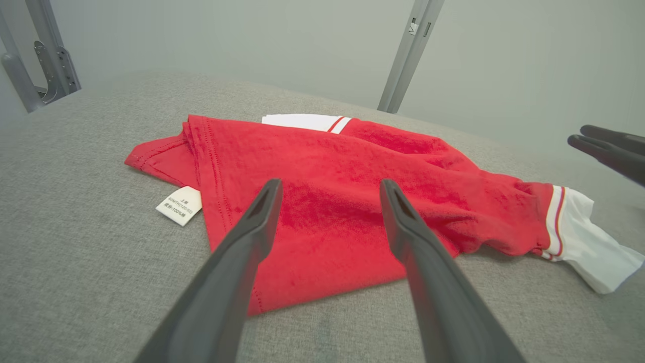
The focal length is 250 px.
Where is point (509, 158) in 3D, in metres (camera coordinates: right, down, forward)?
(0.300, -0.024, 0.387)

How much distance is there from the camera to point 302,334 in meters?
0.149

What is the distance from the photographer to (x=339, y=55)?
0.685 metres

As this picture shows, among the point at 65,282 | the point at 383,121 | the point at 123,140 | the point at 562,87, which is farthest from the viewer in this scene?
the point at 562,87

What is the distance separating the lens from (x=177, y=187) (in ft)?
0.687

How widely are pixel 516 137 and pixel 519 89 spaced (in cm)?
16.8

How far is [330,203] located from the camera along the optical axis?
7.59 inches

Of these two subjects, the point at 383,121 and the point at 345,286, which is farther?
the point at 383,121

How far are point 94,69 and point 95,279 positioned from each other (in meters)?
0.913

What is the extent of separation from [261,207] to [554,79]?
0.961m

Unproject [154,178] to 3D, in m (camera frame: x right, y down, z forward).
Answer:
(-0.146, 0.005, 0.210)

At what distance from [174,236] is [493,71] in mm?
855

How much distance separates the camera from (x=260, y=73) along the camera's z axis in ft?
2.377

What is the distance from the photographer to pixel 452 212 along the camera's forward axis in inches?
7.82

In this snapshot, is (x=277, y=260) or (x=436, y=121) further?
(x=436, y=121)

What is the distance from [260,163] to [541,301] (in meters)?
0.262

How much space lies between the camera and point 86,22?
2.145 ft

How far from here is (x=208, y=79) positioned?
1.317 feet

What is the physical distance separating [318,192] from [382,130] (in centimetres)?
11.9

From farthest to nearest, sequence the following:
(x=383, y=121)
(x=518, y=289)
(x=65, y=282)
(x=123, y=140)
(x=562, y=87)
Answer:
(x=562, y=87)
(x=383, y=121)
(x=123, y=140)
(x=518, y=289)
(x=65, y=282)

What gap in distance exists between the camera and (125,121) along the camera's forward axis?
0.876 feet

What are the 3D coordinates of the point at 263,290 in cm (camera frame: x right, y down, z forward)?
(-3.7, 7.4, 15.4)
